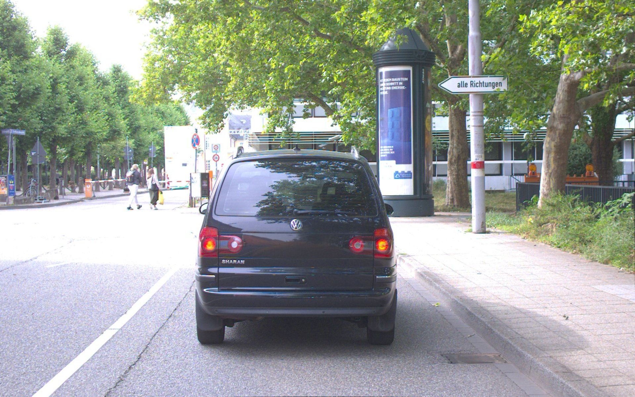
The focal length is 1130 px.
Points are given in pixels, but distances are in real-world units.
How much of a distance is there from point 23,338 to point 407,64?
20862mm

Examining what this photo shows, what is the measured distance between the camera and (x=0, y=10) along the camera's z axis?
163 ft

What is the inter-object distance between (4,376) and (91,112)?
6213 centimetres

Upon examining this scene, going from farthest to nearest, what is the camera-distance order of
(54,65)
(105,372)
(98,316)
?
(54,65), (98,316), (105,372)

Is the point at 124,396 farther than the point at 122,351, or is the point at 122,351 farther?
the point at 122,351

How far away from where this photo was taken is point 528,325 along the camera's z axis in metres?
10.4

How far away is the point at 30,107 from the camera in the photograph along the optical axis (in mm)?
54809

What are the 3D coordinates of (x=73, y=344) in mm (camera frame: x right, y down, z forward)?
(-2141, 1319, 10022)

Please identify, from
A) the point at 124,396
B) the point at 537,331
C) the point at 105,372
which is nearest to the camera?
the point at 124,396

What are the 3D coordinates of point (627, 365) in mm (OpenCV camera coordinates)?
(2301, 1247, 8343)

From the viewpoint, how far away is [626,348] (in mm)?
9034

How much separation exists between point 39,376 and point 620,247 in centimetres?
959

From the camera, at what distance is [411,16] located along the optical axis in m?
23.1

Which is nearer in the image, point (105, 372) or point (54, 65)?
point (105, 372)

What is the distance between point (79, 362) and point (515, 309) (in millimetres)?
4606

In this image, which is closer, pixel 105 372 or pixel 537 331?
pixel 105 372

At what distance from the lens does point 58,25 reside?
2739 inches

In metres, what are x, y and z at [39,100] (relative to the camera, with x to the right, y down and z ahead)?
(-13.40, -4.56, 55.11)

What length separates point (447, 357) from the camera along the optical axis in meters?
9.68

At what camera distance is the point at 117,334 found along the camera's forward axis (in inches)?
421

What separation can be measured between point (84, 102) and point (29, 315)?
53797mm

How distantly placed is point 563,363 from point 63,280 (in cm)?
891

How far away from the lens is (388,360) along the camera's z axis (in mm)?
9497
